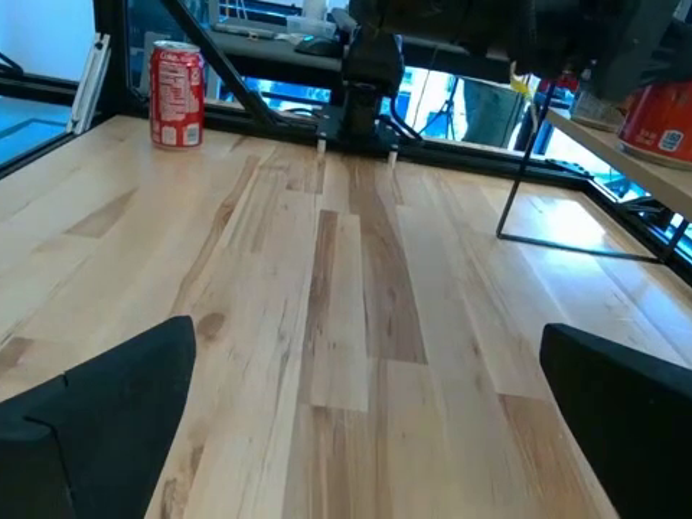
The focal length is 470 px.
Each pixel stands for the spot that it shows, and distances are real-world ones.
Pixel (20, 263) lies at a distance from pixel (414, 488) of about 12.6 inches.
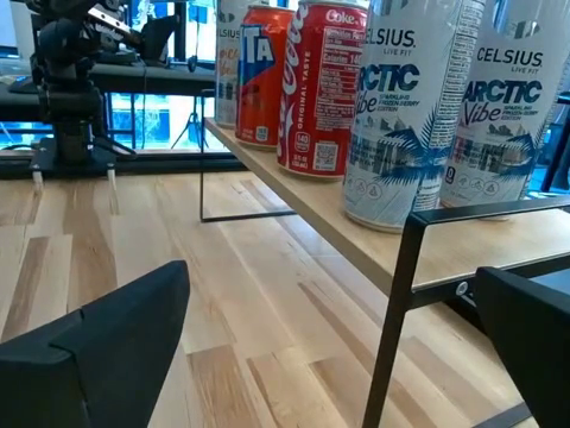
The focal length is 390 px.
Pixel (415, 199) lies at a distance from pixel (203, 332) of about 9.0 inches.
